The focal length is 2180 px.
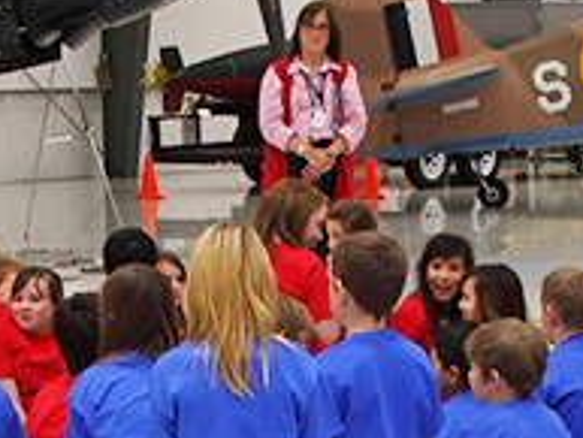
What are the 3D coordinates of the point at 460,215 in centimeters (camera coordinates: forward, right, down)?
(1466, 115, -2)

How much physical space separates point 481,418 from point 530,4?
1771 cm

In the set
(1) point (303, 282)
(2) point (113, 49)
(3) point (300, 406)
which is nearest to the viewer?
(3) point (300, 406)

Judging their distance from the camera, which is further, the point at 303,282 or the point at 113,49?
the point at 113,49

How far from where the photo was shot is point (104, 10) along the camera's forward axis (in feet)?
34.0

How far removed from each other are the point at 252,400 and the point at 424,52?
39.4 ft

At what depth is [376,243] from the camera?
374cm

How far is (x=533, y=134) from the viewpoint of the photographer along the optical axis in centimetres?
1351

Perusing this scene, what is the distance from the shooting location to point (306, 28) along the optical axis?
9424 millimetres

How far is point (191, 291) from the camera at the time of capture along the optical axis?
3042 millimetres

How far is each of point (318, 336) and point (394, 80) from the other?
10087 millimetres

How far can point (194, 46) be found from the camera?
22.8 meters

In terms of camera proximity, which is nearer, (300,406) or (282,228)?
(300,406)

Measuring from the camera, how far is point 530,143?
13659 mm

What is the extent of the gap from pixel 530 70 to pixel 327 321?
868 cm

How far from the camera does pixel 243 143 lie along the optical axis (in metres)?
17.1

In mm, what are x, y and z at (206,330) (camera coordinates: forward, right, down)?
(3062, -115, 156)

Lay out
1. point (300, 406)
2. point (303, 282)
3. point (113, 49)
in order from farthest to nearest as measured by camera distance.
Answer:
point (113, 49) > point (303, 282) > point (300, 406)

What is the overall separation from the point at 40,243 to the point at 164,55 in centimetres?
751

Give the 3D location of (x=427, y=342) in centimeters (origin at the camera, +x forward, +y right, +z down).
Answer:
(485, 31, 28)

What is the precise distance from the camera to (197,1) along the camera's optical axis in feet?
74.5

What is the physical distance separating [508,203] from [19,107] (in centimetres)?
779
